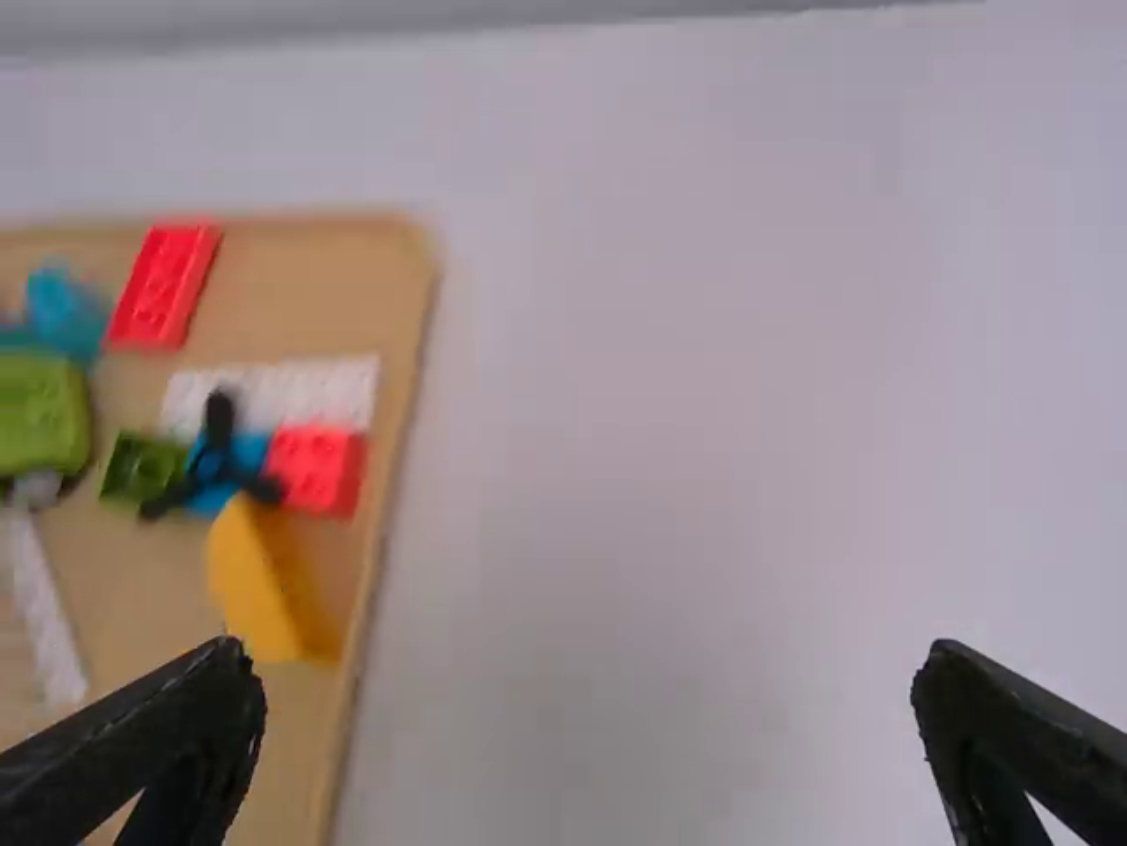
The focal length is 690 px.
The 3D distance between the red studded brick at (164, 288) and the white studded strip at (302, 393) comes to 0.09m.
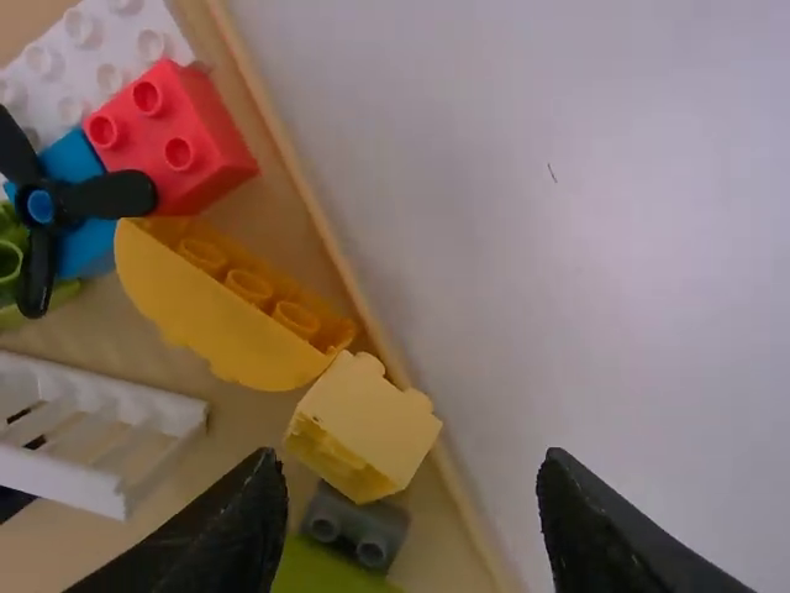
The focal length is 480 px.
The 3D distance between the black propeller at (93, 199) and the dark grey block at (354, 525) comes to 0.12m.
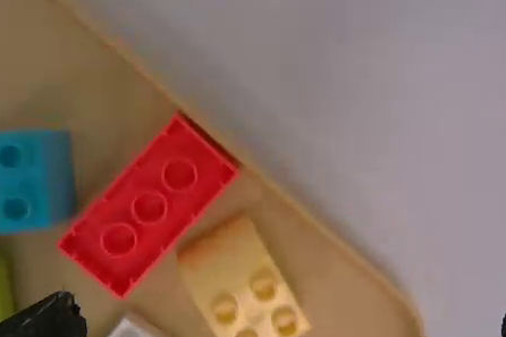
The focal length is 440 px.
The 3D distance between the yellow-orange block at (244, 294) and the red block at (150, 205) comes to 0.05m.
